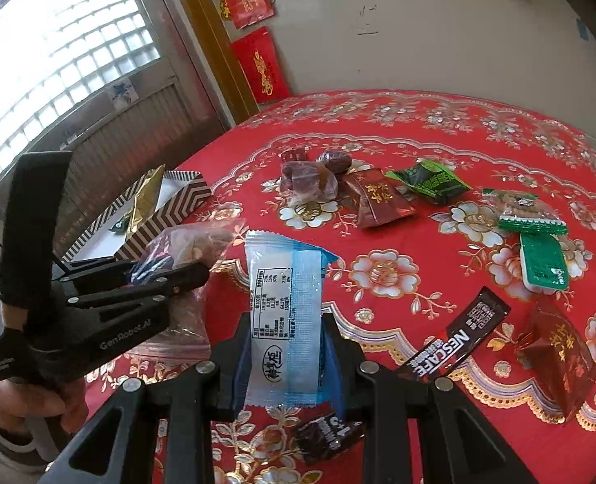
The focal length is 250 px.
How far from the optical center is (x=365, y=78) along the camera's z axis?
530 millimetres

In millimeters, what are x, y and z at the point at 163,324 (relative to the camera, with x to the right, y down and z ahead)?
(-76, 46, 121)

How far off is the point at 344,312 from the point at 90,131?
2.382 feet

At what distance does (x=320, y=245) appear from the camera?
209 millimetres

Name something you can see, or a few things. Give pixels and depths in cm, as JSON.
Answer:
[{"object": "white-and-blue sealed snack packet", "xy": [286, 317], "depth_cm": 10.2}]

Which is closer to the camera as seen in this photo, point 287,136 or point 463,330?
point 463,330

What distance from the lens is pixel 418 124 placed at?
0.33 meters

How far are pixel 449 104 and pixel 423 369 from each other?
19.12 inches

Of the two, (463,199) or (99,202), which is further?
(99,202)

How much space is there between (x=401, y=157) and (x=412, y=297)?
19.0cm

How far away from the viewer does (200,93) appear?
0.67 metres

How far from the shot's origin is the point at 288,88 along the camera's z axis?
2.198ft

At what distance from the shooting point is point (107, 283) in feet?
0.49

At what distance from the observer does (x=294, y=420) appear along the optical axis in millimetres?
117

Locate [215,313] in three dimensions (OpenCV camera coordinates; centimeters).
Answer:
(-6.6, 5.7, 18.8)

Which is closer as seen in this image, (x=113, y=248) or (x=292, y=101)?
(x=113, y=248)

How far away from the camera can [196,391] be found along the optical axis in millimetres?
60

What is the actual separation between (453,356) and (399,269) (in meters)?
0.08
